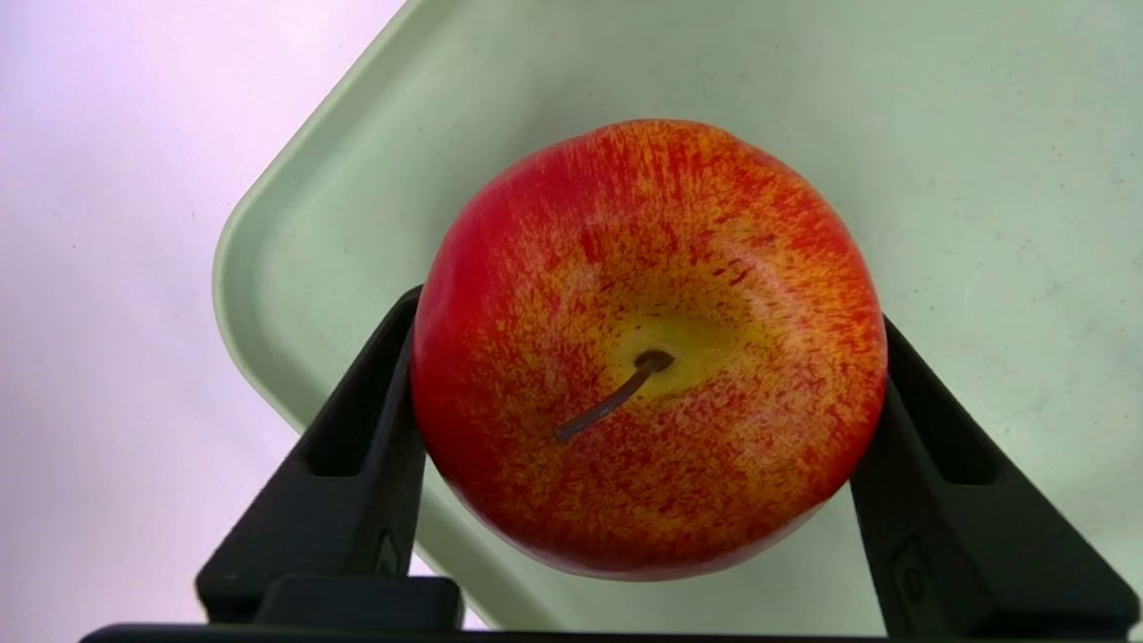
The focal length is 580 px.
**Swinging the camera left or right: which one points it more at the tray @ <950, 110>?
A. right
B. left**
A

**Which direction, right or left, would you tug the tray @ <950, 110> to get it farther from the middle of the image?
A. right
B. left**
A

